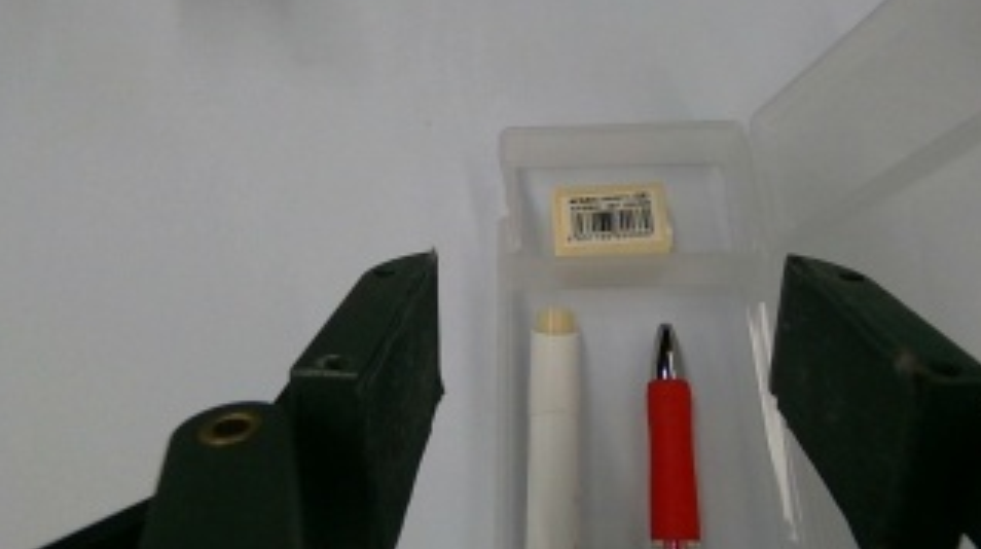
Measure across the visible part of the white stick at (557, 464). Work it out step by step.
Real span ≈ 1.2 cm
Edges: (529, 464), (578, 464)
Apparent span = 578 - 529 = 49 px
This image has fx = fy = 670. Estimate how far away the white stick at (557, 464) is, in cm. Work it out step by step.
Distance = focal length * real span / apparent span = 670 * 1.2 / 49 = 16.4 cm
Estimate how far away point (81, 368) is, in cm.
18.7
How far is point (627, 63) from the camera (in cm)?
23.1
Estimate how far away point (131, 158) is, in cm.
21.7
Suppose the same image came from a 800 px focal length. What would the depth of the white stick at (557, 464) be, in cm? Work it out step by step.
Distance = focal length * real span / apparent span = 800 * 1.2 / 49 = 19.6 cm
